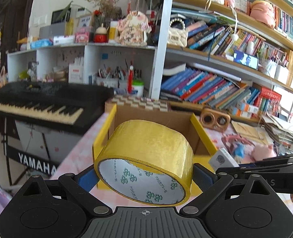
I'm trying to figure out if the open yellow cardboard box located at (103, 134) or the staple box located at (221, 159) is closer to the camera. Which? Use a full sentence.
In the depth comparison of the open yellow cardboard box located at (103, 134) and the staple box located at (221, 159), the closer one is the staple box.

I'm trying to figure out if the black keyboard located at (38, 101) or point (254, 126) is closer to the camera. Which? Use a full sentence.
In the depth comparison of the black keyboard located at (38, 101) and point (254, 126), the closer one is the black keyboard located at (38, 101).

I'm trying to figure out if point (219, 182) or point (78, 69) is closer to the camera. Which? Use a full sentence.
In the depth comparison of point (219, 182) and point (78, 69), the closer one is point (219, 182).

I'm trying to figure out if point (190, 20) or point (111, 64) is closer to the camera. Which? Use a full sentence.
In the depth comparison of point (190, 20) and point (111, 64), the closer one is point (190, 20).

I'm trying to figure out if point (244, 202) or point (67, 123) is closer to the camera. Which? Use a full sentence.
In the depth comparison of point (244, 202) and point (67, 123), the closer one is point (244, 202).

Checking: how far is the staple box located at (221, 159) from the black keyboard located at (38, 101) (millimetres)? Use a full sentence.
The Euclidean distance from the staple box located at (221, 159) to the black keyboard located at (38, 101) measures 800 mm.

